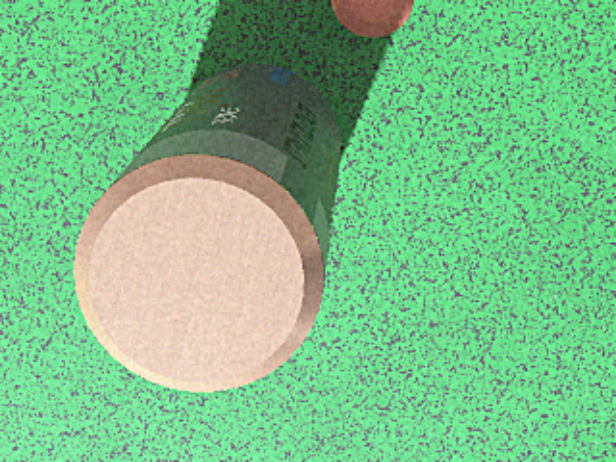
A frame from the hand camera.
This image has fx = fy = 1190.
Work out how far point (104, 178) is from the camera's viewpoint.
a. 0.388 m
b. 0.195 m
a
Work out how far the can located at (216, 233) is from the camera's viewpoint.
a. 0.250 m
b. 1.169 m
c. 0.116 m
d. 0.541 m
a
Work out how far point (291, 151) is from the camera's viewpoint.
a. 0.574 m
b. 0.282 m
b
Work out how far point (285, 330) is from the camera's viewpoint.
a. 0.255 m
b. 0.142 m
a
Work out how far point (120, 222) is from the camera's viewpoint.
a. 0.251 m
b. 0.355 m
a
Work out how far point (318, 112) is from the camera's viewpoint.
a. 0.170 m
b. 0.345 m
b
